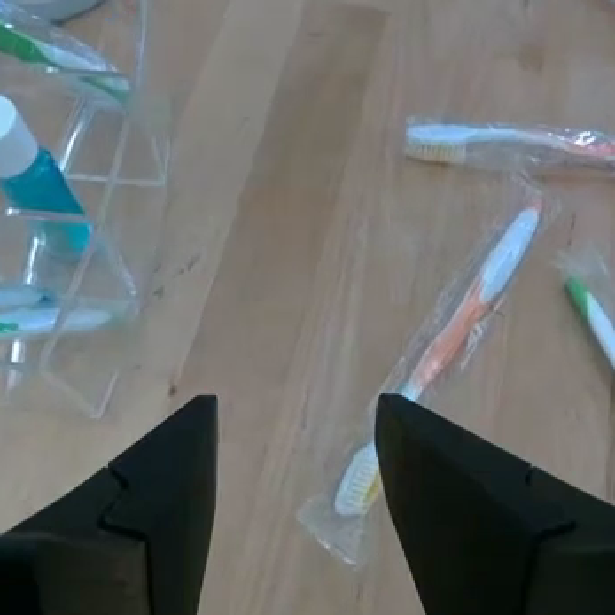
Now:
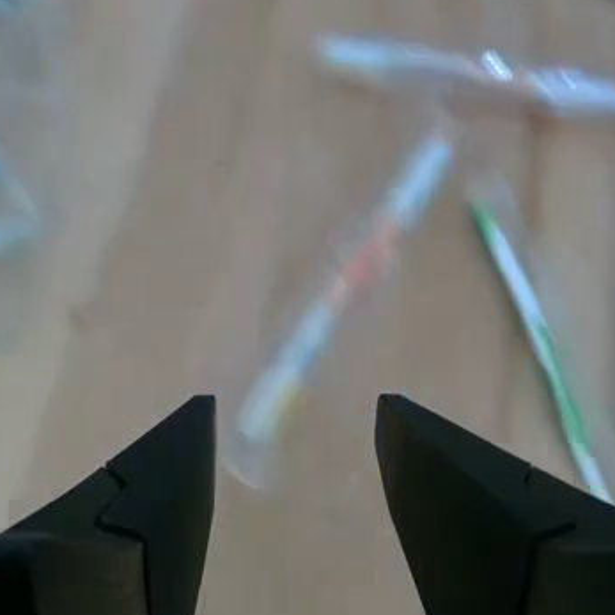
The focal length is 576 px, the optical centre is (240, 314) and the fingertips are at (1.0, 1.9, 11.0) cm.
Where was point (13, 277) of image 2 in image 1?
[117, 355]
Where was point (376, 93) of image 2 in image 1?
[460, 169]
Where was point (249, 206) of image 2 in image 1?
[336, 286]
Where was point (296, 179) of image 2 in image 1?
[382, 258]
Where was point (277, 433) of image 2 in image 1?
[369, 509]
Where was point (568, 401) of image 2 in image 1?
out of view
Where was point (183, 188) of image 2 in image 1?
[273, 270]
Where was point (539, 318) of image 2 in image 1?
out of view
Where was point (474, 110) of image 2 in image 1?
[563, 182]
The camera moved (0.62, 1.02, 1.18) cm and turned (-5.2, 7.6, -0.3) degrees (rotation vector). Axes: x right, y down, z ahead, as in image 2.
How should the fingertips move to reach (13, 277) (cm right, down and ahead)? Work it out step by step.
Match in image 1: (117, 355)
Lens distortion: small
Without the rotation = (117, 355) rotated by (5.2, -7.6, 0.3) degrees = (35, 302)
Disparity in y = 302 - 277 = 25 px
Pixels from centre = 302 - 314 = -12 px
Depth = (focal length · move down - pixels from centre · move ahead) / disparity = (576 · 1.02 - (-12) · 1.18) / 25 = (587.52 - (-14.16)) / 25 = 601.68 / 25 = 24.1 cm
Right of the camera = (x - centre x) · depth / focal length = (13 - 240) · 24.1 / 576 = -9.5 cm
Down from the camera = (y - centre y) · depth / focal length = (277 - 314) · 24.1 / 576 = -1.5 cm
From the fingertips = (right, down, depth) - fingertips = (-9.5, -1.5, 24.1) - (1.0, 1.9, 11.0) = (-10.5, -3.4, 13.1) cm
Would the fingertips close on that exact spot? no
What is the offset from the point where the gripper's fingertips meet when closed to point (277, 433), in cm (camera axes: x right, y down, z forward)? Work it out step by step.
Match in image 1: (369, 509)
Lens distortion: small, but the parallax is too slight for a reliable depth
Depth ≈ 23.9 cm
Right of the camera = (x - centre x) · depth / focal length = (277 - 240) · 23.9 / 576 = 1.5 cm
Down from the camera = (y - centre y) · depth / focal length = (433 - 314) · 23.9 / 576 = 4.9 cm
From the fingertips = (right, down, depth) - fingertips = (1.5, 4.9, 23.9) - (1.0, 1.9, 11.0) = (0.5, 3.0, 12.9) cm
Would the fingertips close on that exact spot? no
